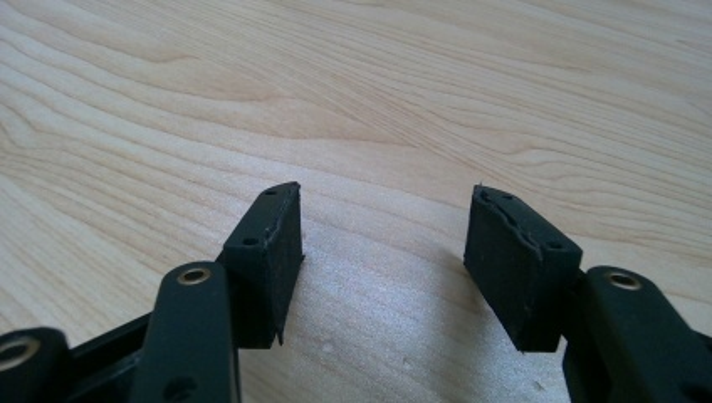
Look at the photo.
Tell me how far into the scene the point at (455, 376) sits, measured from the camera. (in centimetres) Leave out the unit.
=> 9.1
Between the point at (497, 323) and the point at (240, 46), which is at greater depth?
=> point at (240, 46)
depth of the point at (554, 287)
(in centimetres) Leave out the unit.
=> 6.6
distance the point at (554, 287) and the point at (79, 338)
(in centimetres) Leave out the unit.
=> 10.9
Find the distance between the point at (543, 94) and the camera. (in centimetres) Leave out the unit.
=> 16.3
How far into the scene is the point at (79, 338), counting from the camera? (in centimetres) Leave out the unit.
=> 9.0
